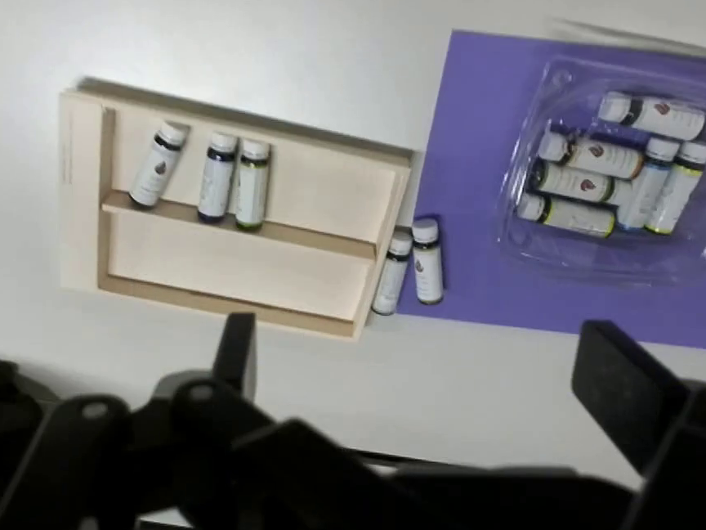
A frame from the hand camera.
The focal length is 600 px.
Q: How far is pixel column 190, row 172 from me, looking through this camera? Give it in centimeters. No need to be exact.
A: 51cm.
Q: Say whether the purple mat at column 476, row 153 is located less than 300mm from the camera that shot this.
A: No.
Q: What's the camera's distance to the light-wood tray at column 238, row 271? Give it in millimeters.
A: 560mm.
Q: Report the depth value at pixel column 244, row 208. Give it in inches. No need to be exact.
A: 20in.
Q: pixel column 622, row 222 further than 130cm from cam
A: No.
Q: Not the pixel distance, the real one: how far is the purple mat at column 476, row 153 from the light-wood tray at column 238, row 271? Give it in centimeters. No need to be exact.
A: 24cm.
